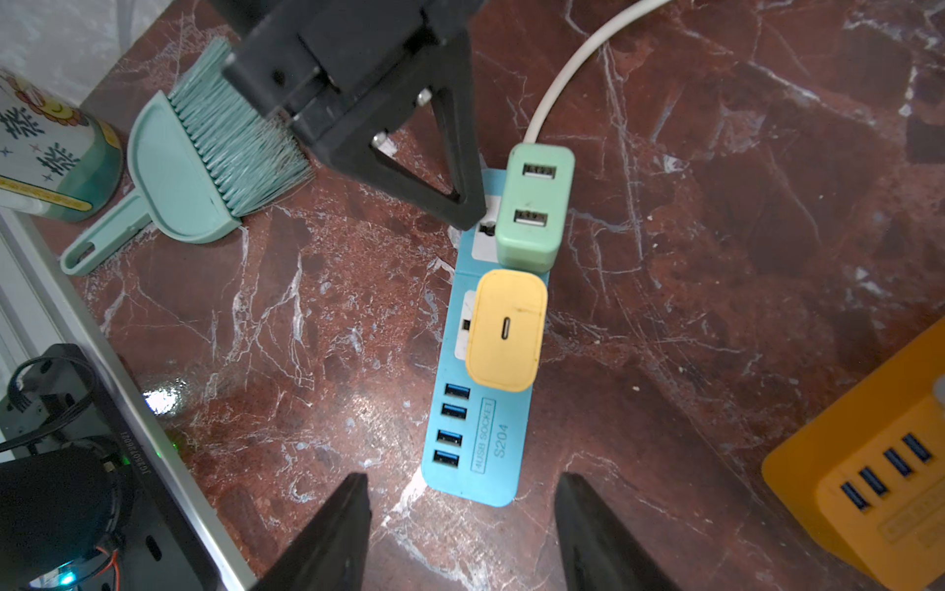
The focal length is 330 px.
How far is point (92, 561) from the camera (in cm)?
20.1
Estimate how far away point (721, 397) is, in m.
0.178
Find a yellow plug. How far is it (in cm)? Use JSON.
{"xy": [507, 327], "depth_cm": 12.7}
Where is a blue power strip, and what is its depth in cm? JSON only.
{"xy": [470, 464], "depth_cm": 16.4}
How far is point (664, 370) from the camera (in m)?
0.183
